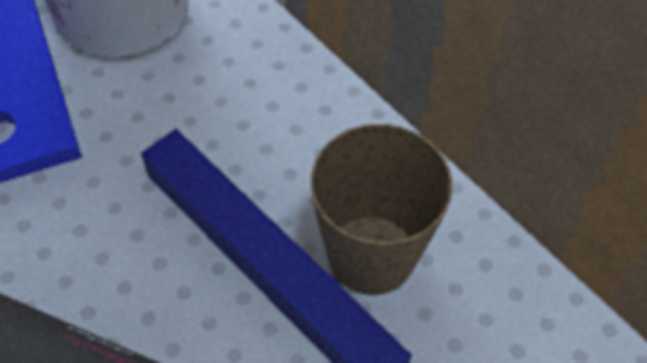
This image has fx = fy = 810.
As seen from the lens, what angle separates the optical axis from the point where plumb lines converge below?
Approx. 32 degrees.

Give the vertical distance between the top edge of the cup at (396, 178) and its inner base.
Approx. 5 centimeters.

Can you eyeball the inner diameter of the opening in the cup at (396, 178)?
Approx. 5 centimeters.

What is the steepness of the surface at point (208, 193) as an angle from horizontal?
Approx. 0 degrees.

